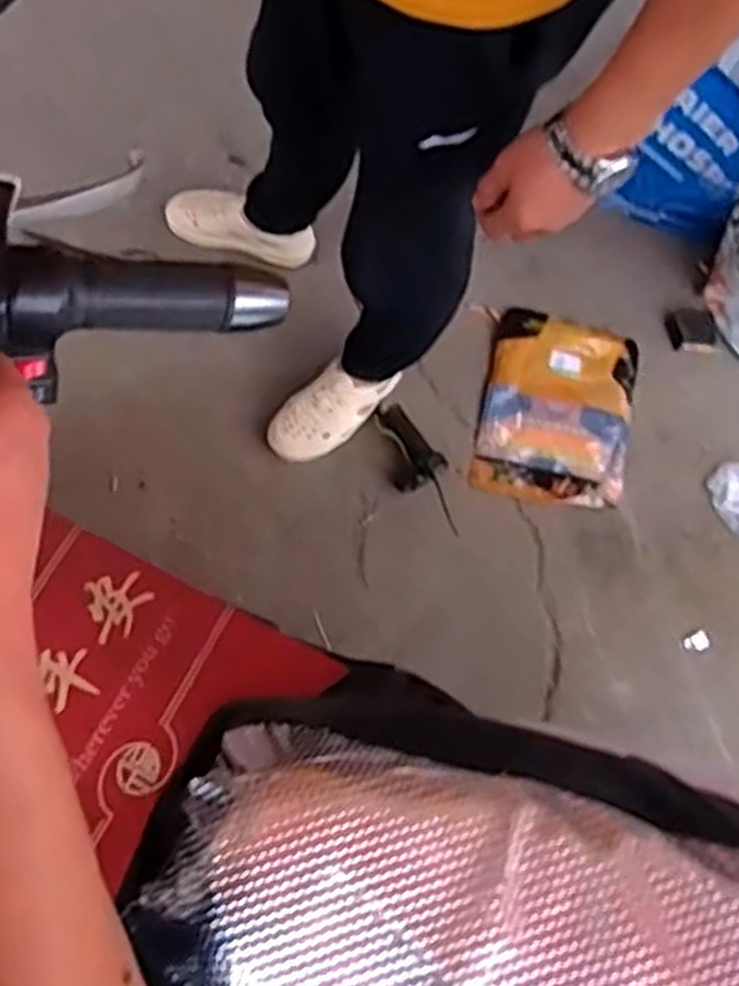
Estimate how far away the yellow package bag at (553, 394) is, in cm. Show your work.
Edges: (572, 321), (540, 504)
Physical span ≈ 29.1 cm
Span in pixels = √((572 - 540)² + (504 - 321)²) = 186 px
Focal length ≈ 910 px
Distance = focal length · physical span / span in pixels = 910 · 29.1 / 186 = 142.4 cm
